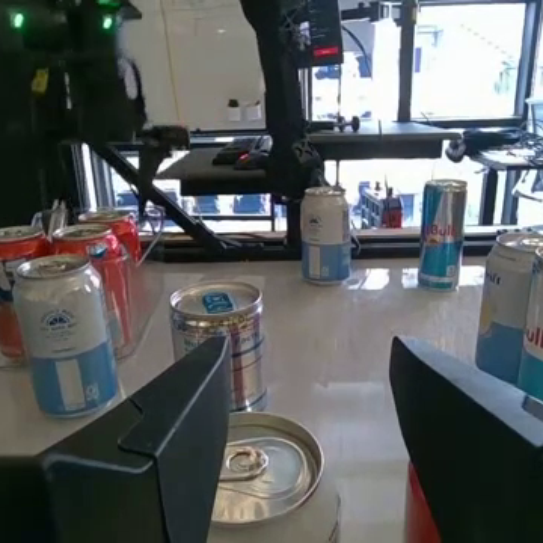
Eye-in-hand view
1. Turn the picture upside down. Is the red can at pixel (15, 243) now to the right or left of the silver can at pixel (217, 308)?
Right
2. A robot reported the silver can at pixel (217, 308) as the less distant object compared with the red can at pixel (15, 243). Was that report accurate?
Yes
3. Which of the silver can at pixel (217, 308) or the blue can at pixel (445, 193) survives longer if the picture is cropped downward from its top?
The silver can
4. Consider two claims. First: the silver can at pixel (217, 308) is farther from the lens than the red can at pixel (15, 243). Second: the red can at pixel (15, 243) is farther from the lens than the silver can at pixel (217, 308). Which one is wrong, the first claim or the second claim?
The first claim
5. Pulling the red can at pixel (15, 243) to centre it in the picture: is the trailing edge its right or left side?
Left
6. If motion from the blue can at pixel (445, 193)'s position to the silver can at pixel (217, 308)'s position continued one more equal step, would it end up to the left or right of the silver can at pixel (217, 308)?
Left
